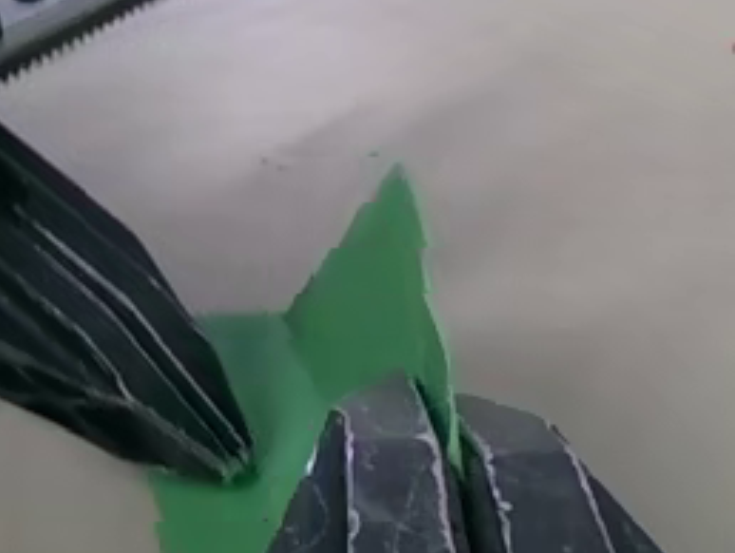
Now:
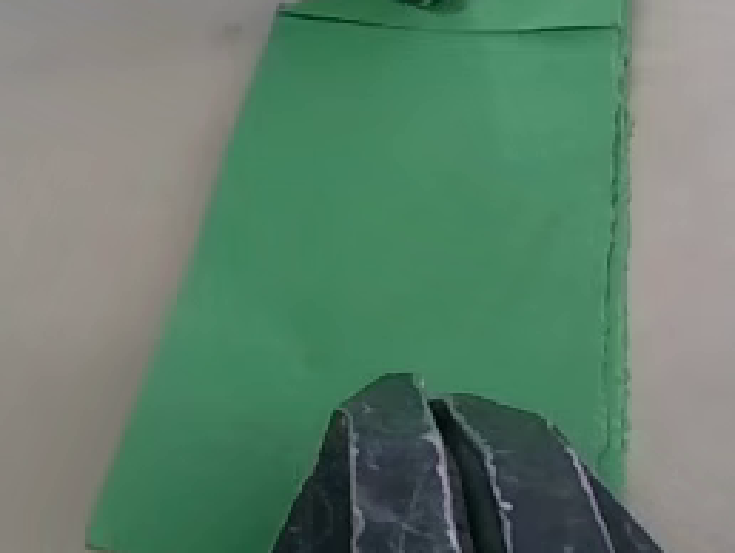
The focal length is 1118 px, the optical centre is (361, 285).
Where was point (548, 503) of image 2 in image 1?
on the gripper
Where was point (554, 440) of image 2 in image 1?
on the gripper
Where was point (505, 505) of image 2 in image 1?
on the gripper
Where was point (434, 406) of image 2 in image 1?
on the gripper
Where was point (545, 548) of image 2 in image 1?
on the gripper
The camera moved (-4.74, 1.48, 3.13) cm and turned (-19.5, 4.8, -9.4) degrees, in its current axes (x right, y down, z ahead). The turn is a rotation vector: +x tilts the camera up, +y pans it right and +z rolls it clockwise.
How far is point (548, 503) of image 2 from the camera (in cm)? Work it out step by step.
Match in image 1: it moves with the camera, so can't triangulate
Depth ~ 7.5 cm
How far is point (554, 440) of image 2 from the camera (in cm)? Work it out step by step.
Match in image 1: it moves with the camera, so can't triangulate
Depth ~ 8.5 cm
